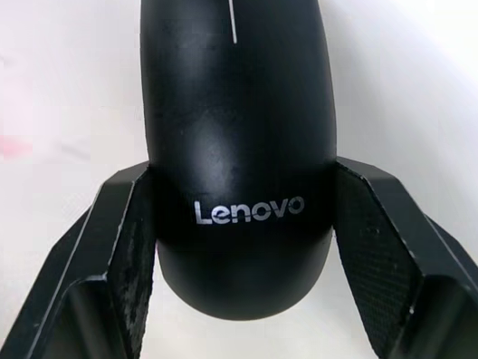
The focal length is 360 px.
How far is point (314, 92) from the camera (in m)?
0.090
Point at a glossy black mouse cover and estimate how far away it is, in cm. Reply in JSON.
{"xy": [239, 111], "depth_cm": 8.3}
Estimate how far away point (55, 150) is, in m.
0.165
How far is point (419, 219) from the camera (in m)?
0.062
